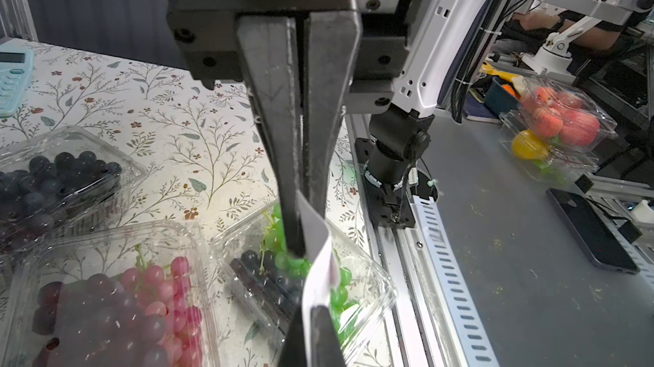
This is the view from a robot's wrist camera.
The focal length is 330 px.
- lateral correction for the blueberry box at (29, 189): Left
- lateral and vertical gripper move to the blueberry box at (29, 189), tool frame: Left 295 mm; down 113 mm
